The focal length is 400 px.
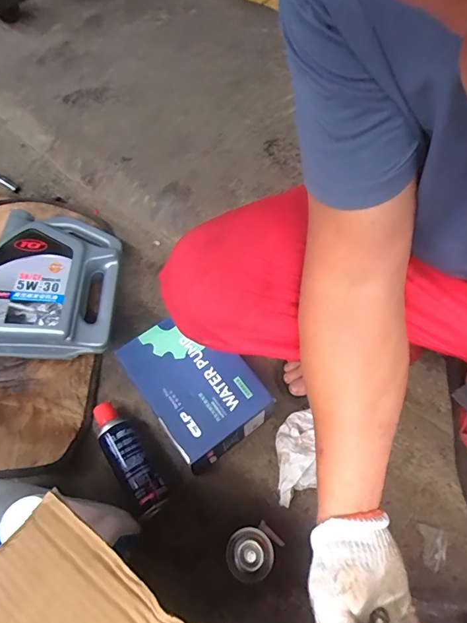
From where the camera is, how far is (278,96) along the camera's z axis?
1019 mm

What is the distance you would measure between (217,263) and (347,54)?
187 millimetres

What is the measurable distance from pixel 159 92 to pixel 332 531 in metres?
1.078

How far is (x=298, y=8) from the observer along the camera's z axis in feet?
0.773

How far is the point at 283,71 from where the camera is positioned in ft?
3.454

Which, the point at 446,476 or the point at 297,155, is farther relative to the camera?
the point at 297,155

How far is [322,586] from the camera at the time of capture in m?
0.344

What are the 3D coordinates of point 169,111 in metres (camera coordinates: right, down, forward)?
(-0.162, -0.501, 1.007)

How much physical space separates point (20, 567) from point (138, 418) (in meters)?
0.374

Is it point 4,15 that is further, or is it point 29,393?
point 4,15

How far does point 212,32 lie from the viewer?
1185mm

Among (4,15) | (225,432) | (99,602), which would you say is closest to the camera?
(99,602)

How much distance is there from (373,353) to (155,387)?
1.228 feet

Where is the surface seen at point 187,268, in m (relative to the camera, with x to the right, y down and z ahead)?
(-0.042, -0.040, 0.367)

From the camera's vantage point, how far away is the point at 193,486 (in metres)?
0.657

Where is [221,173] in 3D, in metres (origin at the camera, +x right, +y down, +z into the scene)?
(-0.028, -0.311, 0.908)

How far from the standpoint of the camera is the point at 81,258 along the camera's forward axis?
0.729 m

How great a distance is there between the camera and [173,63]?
1132mm

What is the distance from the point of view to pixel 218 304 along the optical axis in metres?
0.366

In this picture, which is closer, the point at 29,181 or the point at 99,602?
the point at 99,602

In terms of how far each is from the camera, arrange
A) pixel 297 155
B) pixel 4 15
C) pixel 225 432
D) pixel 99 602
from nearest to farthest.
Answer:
pixel 99 602, pixel 225 432, pixel 297 155, pixel 4 15

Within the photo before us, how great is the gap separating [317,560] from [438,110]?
367mm

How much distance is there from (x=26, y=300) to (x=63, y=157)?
46.9cm
